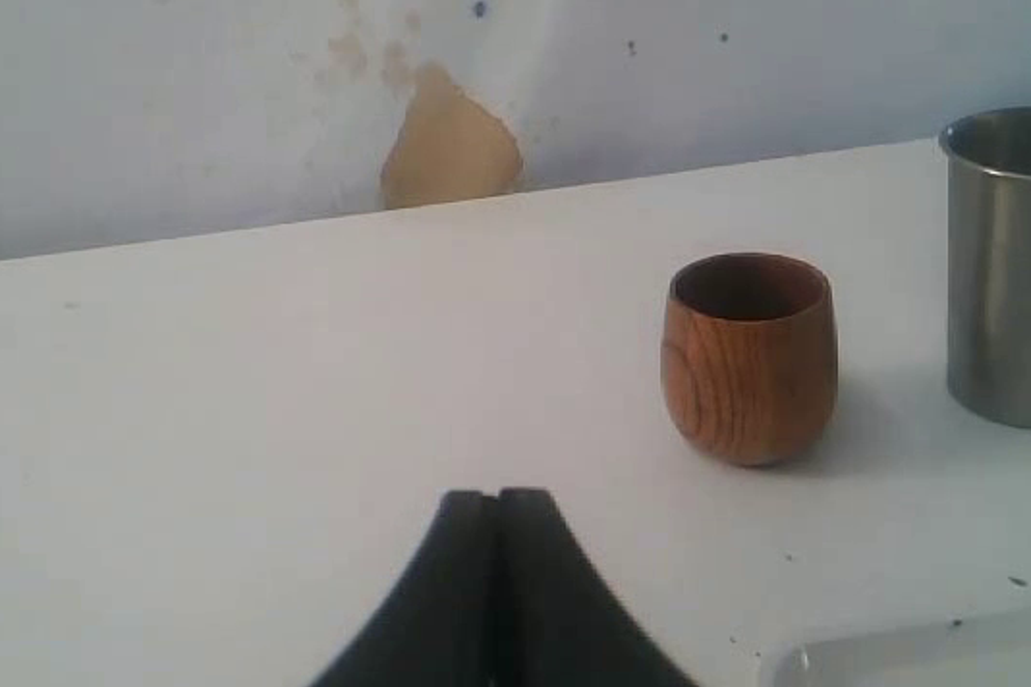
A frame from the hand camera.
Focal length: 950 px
How wide do my fingers need to spread to hold the brown wooden cup? Answer in centimeters. Number only.
7.1
how far is the brown wooden cup at (752, 357) from the steel tumbler at (1028, 265) in real life
Answer in centimeters. Number only.
11.2
What is the distance between the camera and the brown wooden cup? Answer in centimeters. Number only.
37.9
